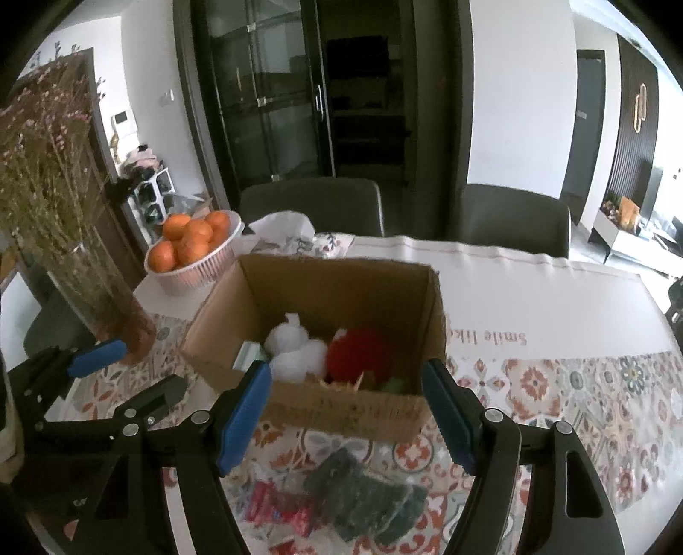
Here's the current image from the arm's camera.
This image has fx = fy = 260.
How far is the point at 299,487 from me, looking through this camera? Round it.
Close to 24 cm.
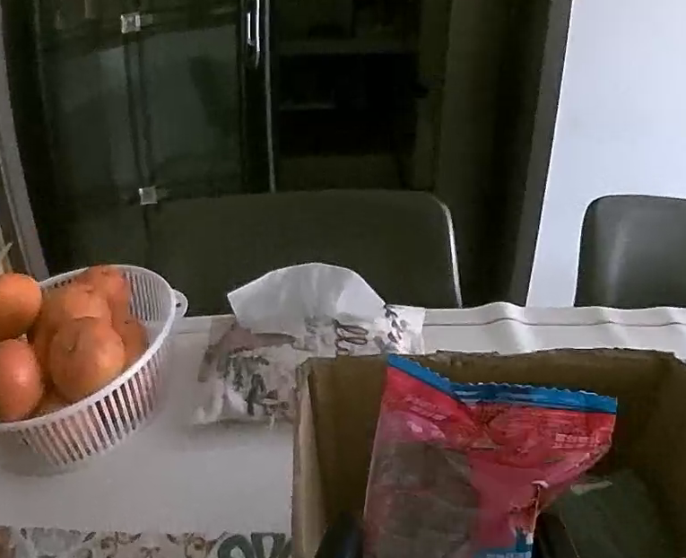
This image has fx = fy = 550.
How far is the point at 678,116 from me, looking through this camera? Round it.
Close to 127 cm.
